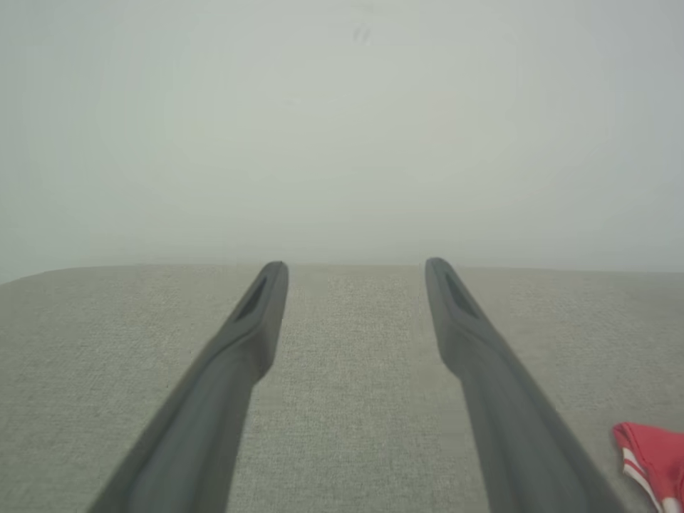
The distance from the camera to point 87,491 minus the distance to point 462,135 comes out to -30 cm.
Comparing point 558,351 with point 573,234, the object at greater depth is point 573,234.
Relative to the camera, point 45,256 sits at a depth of 61 cm.
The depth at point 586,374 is 26 cm.
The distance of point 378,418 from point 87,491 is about 17 cm.
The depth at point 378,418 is 23 cm.
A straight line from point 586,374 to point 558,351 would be 3 cm long.
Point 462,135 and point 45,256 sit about 71 cm from each other.
